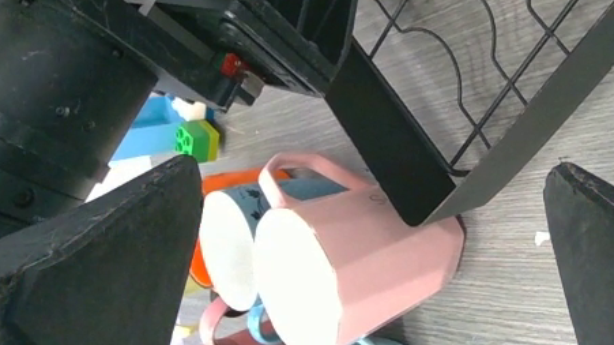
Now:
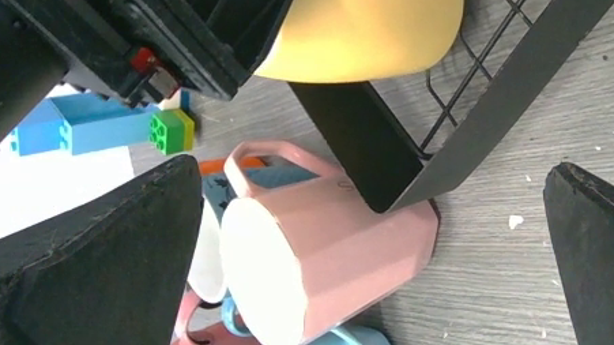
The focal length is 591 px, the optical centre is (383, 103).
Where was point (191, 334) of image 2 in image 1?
[217, 342]
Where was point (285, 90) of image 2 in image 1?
[314, 104]
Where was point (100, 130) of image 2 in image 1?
[133, 139]
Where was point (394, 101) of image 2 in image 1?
[423, 118]
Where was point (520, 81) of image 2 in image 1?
[555, 102]
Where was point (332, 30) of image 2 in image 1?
moved
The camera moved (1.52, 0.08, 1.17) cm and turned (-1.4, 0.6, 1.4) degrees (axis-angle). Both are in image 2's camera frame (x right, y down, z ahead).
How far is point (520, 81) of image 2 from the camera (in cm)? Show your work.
Same point in image 1: (555, 102)
Lens distortion: small
Without the rotation = (555, 102) rotated by (1.4, -0.6, -1.4) degrees = (548, 83)
Disparity in x = 548 - 520 = 28 px
Pixels from centre = 548 - 383 = 165 px
Depth = (focal length * move right - pixels from centre * move ahead) / disparity = (591 * 1.52 - 165 * 1.17) / 28 = (898.32 - 193.05) / 28 = 705.27 / 28 = 25.2 cm
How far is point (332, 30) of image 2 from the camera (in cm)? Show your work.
Same point in image 1: it moved, so can't triangulate
Depth by eye ~ 25.1 cm
